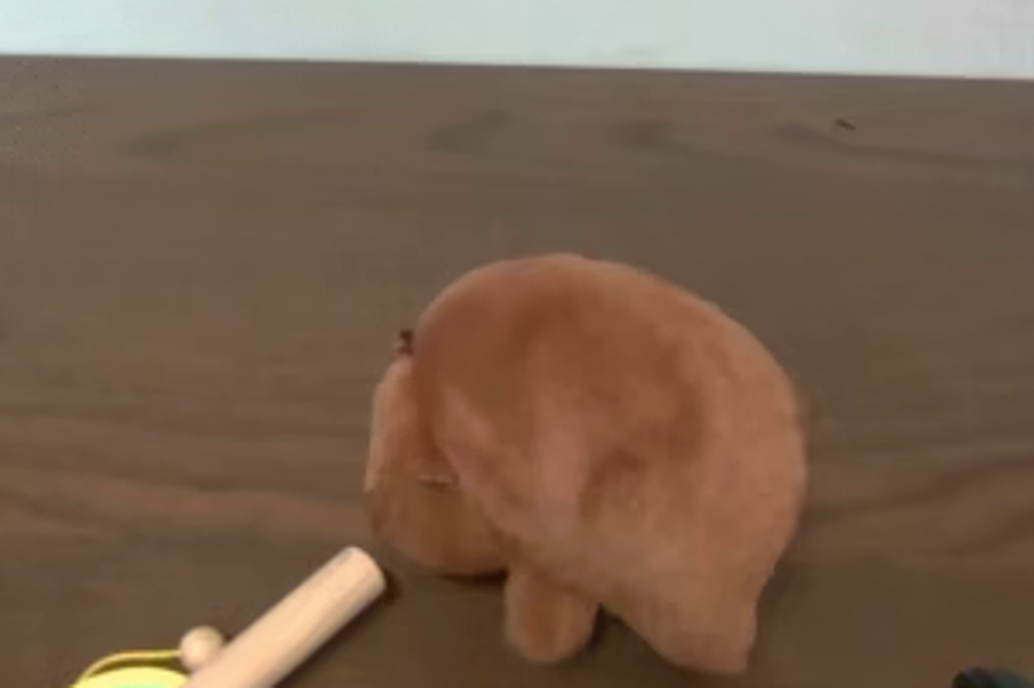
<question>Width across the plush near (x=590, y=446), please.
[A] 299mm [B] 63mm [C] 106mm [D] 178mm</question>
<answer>[C]</answer>
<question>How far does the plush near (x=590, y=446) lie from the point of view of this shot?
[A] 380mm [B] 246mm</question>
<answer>[B]</answer>
